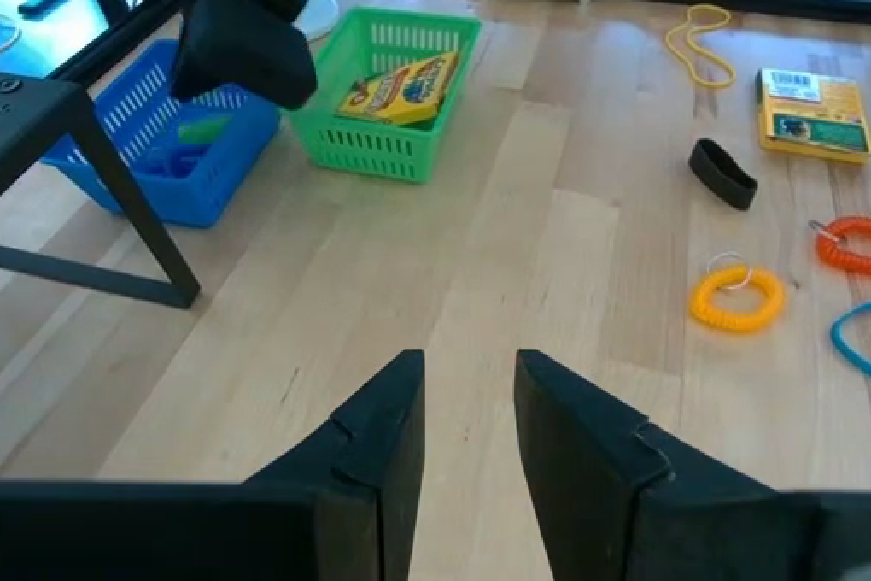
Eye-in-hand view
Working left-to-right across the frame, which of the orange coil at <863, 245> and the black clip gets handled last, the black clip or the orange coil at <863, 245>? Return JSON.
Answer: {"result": "the orange coil"}
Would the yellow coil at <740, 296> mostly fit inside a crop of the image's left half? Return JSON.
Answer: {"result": "no"}
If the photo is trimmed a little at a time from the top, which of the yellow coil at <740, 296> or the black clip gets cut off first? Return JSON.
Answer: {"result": "the black clip"}
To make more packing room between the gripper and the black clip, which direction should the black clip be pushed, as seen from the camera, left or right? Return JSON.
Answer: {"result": "right"}
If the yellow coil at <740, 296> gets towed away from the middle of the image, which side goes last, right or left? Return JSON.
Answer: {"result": "left"}
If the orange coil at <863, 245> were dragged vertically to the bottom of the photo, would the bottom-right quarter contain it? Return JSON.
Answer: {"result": "yes"}
